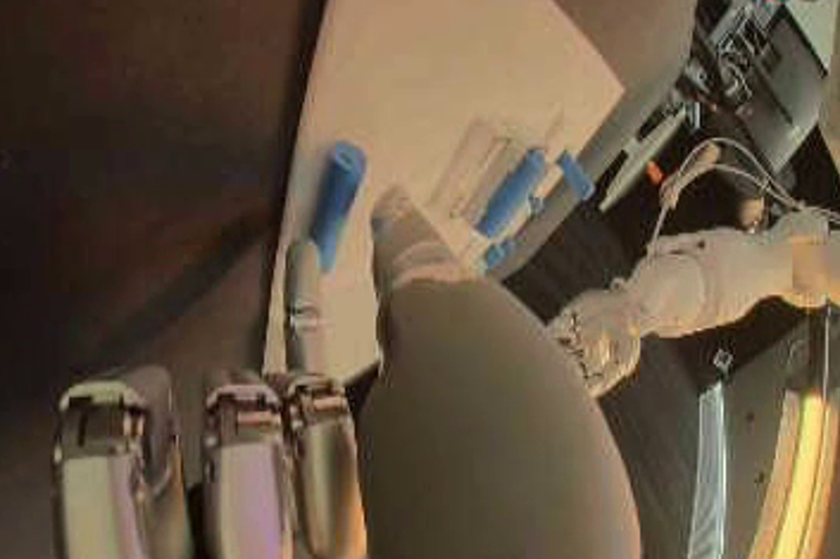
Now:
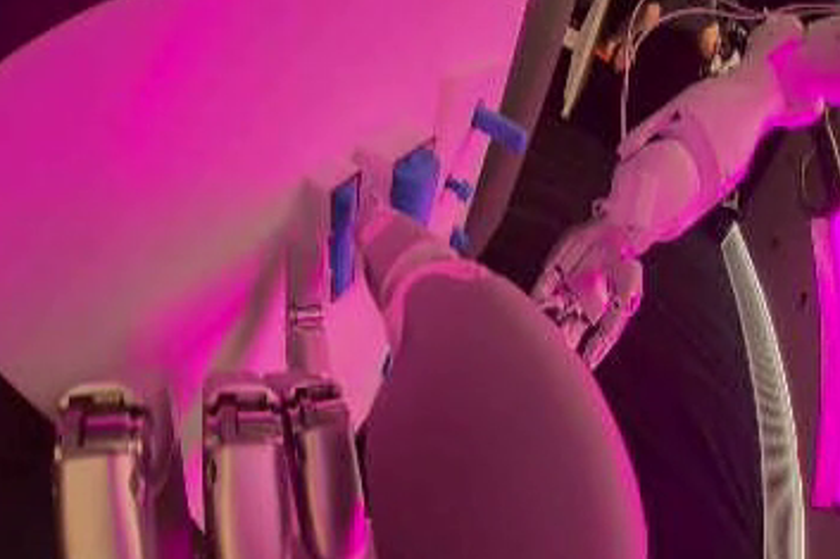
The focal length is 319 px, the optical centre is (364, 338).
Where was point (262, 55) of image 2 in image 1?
[504, 25]
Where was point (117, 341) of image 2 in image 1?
[352, 117]
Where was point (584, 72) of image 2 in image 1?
[631, 179]
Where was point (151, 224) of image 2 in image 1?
[416, 63]
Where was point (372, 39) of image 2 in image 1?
[542, 59]
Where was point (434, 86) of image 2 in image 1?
[550, 115]
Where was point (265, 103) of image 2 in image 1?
[490, 52]
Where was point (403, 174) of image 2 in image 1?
[527, 156]
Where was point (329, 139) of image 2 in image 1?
[497, 102]
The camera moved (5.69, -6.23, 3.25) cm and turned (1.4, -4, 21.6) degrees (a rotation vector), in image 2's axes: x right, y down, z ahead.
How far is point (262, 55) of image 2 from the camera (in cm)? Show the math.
In image 1: (504, 25)
Lens distortion: too large to triangulate
Estimated depth ≈ 8.0 cm
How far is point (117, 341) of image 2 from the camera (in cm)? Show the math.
In image 1: (352, 117)
Lens distortion: too large to triangulate
Estimated depth ≈ 8.3 cm
